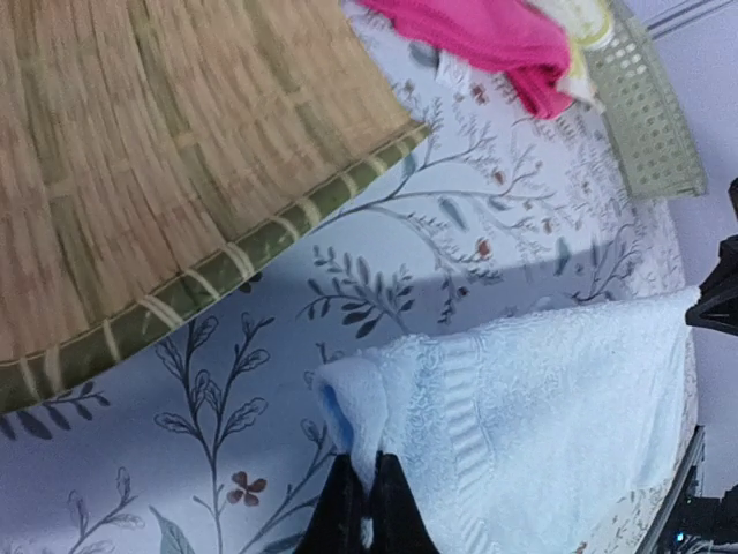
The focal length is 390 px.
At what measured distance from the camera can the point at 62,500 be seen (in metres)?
0.084

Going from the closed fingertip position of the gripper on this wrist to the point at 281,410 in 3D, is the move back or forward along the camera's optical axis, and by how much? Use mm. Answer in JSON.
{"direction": "forward", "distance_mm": 38}

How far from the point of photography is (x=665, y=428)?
10.28 inches

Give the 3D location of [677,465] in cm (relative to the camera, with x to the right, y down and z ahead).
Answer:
(44.7, 27.8, 39.2)

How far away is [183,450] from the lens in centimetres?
11.0

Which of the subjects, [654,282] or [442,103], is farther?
[654,282]

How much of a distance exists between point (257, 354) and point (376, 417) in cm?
5.1

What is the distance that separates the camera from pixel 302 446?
0.133 metres

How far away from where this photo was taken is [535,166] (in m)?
0.256

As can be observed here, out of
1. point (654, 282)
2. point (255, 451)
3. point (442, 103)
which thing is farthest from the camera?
point (654, 282)

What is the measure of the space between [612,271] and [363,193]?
0.860 ft

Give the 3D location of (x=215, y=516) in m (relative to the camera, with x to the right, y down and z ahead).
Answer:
(-0.051, 0.083, 0.110)

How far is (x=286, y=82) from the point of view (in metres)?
0.133

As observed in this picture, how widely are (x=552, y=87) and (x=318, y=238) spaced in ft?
0.792

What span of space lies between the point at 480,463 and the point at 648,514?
1.286 ft

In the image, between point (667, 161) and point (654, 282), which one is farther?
point (654, 282)

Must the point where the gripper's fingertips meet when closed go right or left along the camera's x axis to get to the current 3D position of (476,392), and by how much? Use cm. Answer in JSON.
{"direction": "right", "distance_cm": 4.3}

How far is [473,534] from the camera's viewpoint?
141mm

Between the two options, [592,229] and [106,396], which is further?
[592,229]

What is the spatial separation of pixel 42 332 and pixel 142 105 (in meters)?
0.083

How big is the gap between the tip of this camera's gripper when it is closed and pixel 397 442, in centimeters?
2.0

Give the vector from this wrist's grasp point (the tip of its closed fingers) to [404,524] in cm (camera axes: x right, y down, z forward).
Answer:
(0.7, -0.5, -3.1)

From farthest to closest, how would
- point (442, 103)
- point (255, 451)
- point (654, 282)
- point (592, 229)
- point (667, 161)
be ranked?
1. point (654, 282)
2. point (667, 161)
3. point (592, 229)
4. point (442, 103)
5. point (255, 451)

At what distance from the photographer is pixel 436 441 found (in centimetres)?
12.4

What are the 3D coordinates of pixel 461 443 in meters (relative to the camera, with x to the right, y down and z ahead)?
(0.036, 0.064, 0.134)

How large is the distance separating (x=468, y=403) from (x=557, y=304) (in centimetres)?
13.5

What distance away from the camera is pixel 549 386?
0.583ft
